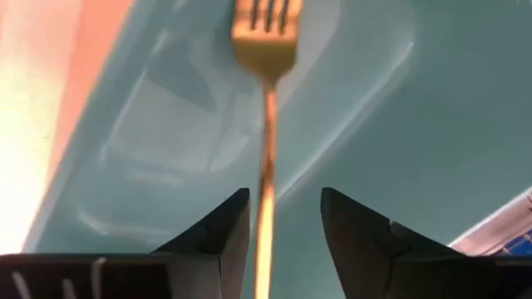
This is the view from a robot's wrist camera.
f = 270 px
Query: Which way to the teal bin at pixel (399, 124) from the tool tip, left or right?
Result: Easy: right.
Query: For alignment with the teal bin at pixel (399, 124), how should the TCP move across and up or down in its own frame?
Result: Shift 5.8 cm right and 2.1 cm up.
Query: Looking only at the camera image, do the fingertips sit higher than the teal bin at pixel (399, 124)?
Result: No.
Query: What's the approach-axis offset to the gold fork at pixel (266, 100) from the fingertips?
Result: About 2.8 cm.
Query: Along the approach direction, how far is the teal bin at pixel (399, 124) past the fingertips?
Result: That'd be 3.5 cm.
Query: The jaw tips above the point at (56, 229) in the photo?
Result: Yes.
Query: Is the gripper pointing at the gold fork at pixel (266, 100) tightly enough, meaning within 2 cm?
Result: No.
